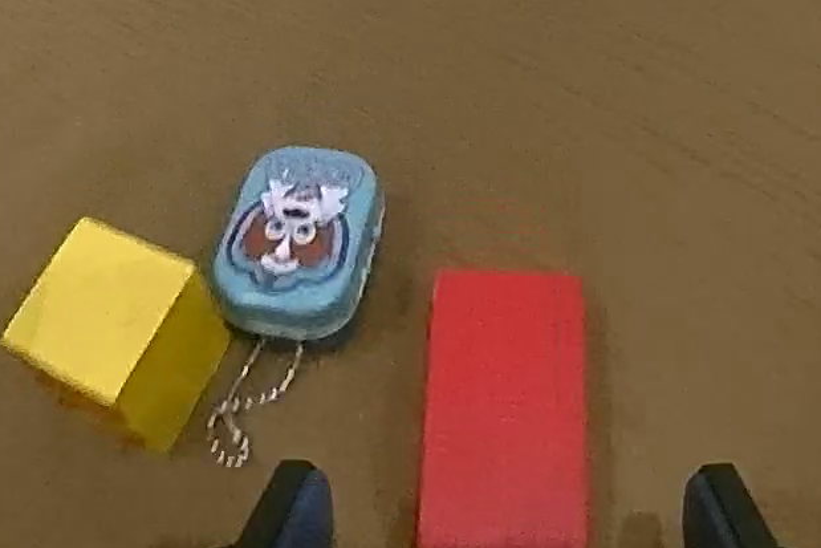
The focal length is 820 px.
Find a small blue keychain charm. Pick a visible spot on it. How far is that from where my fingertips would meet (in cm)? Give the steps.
Where the fingertips would meet: at (526, 481), depth ~ 12.9 cm
Small blue keychain charm: at (301, 236), depth ~ 16.4 cm
Ahead = object depth - fingertip depth = 16.4 - 12.9 = 3.5 cm
Right of the fingertips ~ -4.6 cm
Down from the fingertips ~ -4.0 cm
Distance = sqrt(ahead**2 + right**2 + down**2) = sqrt(3.5**2 + (-4.6)**2 + (-4.0)**2) = 7.0 cm
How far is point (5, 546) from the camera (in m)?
0.141
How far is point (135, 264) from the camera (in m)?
0.148
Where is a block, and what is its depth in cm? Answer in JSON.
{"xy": [117, 321], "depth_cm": 14.1}
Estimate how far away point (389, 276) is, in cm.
18.4
